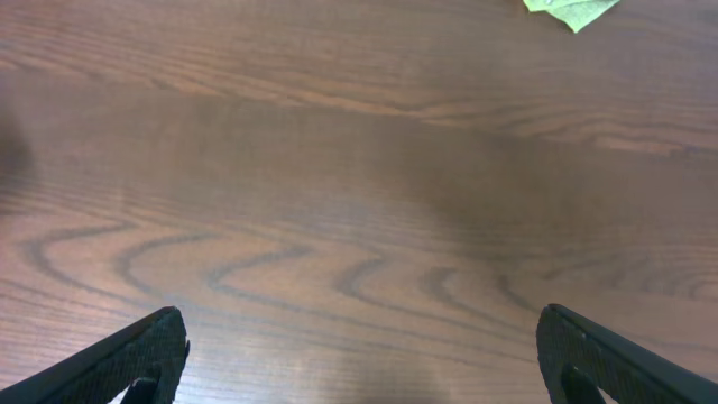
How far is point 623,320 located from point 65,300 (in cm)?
58.4

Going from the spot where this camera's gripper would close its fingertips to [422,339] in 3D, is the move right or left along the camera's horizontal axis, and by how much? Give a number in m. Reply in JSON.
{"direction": "right", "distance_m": 0.068}

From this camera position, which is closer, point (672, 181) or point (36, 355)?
point (36, 355)

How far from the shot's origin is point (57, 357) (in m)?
0.349

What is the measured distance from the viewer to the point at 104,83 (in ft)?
1.501

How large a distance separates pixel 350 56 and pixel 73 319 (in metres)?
0.437

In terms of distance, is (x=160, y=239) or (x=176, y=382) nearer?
(x=176, y=382)

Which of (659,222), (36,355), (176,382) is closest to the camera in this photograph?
(176,382)

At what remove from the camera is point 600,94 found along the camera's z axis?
1.608 ft

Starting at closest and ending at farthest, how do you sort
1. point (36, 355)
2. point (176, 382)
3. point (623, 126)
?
point (176, 382)
point (36, 355)
point (623, 126)

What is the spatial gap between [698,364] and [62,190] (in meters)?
0.711

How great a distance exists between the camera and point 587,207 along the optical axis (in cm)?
43.1

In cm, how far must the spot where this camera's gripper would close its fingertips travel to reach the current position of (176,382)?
4.7

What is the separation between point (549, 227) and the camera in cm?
42.0

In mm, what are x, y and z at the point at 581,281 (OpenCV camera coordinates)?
(250, 90, 400)

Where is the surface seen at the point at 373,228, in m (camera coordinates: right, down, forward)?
(0.020, 0.032, 0.409)

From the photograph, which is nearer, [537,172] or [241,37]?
[537,172]

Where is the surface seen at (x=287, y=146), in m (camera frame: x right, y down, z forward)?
(-0.082, -0.065, 0.440)

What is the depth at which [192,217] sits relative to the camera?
0.403 metres

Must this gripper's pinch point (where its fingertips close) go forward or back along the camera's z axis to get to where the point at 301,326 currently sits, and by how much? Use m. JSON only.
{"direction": "forward", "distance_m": 0.275}

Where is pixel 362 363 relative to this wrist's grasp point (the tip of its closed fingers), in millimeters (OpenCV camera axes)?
(7, 127, 266)

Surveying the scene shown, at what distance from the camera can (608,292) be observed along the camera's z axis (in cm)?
39.7

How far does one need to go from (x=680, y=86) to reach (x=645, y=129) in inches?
3.91

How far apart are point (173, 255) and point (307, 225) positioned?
0.481 feet

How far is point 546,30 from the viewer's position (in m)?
0.526

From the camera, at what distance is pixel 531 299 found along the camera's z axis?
0.390 m

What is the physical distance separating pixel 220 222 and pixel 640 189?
19.79 inches
